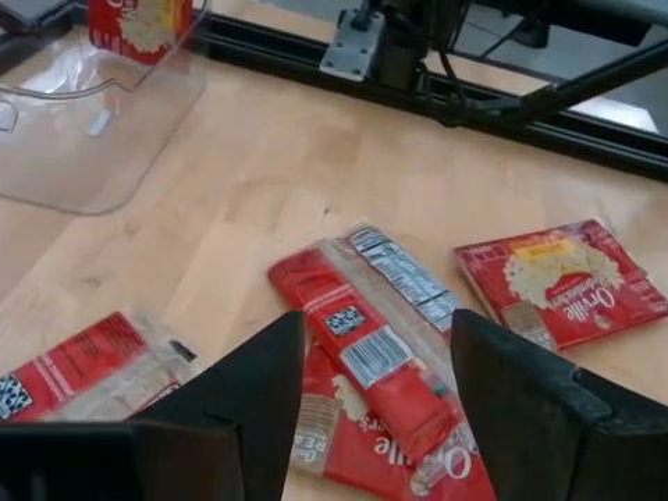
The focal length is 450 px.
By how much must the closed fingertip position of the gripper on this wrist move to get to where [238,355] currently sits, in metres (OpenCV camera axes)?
(-0.028, -0.002, -0.031)

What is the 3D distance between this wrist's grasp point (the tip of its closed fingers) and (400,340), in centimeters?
17.5

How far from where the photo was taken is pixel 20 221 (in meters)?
0.32

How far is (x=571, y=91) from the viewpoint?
0.46 metres

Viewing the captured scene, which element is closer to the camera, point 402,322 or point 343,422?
point 343,422

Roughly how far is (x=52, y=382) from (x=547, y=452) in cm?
25.3

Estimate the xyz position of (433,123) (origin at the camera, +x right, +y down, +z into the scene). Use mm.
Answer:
(110, -141, 499)

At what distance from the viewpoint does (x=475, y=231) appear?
39.5cm

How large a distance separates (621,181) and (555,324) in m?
0.26

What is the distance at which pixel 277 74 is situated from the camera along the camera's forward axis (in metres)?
0.50

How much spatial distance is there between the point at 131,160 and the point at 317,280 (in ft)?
0.65

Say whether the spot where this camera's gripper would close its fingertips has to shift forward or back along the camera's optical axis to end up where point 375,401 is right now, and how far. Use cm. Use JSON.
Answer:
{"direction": "forward", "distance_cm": 14.3}

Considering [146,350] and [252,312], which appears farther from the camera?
[252,312]

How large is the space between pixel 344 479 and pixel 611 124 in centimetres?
51.7

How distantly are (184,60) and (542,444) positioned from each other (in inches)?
18.69

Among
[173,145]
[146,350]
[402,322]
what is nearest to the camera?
[146,350]

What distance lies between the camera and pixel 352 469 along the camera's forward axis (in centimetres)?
23.3

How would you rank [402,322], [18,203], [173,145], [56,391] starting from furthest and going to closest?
[173,145]
[18,203]
[402,322]
[56,391]

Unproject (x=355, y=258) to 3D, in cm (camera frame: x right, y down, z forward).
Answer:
(1.5, 0.6, 32.7)

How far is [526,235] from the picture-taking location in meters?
0.38

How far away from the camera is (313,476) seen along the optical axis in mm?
243

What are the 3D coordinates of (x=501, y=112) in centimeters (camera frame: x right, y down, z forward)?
(18.3, -15.1, 49.0)

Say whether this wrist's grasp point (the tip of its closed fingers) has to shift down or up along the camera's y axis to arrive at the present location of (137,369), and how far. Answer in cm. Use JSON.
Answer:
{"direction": "down", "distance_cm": 4.6}

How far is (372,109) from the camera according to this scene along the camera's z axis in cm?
49.5

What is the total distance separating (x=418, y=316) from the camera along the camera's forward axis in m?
0.29

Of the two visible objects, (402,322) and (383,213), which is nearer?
(402,322)

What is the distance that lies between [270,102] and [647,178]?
0.43 metres
